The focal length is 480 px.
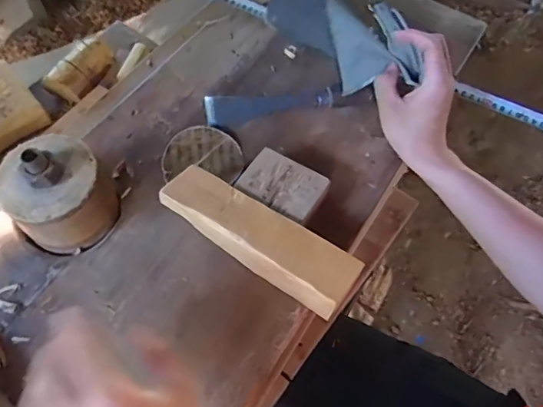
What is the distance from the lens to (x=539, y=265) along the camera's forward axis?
0.492 m

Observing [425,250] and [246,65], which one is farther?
[425,250]

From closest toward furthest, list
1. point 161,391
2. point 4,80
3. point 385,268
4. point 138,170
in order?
1. point 161,391
2. point 138,170
3. point 4,80
4. point 385,268

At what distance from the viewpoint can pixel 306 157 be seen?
566 millimetres

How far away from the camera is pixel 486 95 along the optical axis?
1.953 feet

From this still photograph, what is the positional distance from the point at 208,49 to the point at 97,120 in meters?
0.178

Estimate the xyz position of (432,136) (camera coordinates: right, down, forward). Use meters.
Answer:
(0.172, -0.072, 0.512)

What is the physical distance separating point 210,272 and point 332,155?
0.660 feet

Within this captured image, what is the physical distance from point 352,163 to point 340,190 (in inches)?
1.67

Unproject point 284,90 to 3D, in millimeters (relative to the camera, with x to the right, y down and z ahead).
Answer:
(17, -146, 617)

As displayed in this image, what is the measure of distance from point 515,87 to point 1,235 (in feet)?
5.394

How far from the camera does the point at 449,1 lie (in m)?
1.746

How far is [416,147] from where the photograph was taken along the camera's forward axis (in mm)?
523

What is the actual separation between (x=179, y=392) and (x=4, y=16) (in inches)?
61.49

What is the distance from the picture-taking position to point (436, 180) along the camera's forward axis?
530 mm

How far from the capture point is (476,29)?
2.153 feet

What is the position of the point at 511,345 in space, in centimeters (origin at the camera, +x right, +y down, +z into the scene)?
(61.0, 36.0, 121.9)

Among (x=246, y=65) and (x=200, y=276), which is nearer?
(x=200, y=276)

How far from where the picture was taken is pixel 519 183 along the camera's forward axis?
147.2cm

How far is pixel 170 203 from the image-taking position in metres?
0.487

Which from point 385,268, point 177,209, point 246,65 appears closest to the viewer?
point 177,209

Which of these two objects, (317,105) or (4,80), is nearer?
(317,105)

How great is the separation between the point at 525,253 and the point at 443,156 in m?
0.131
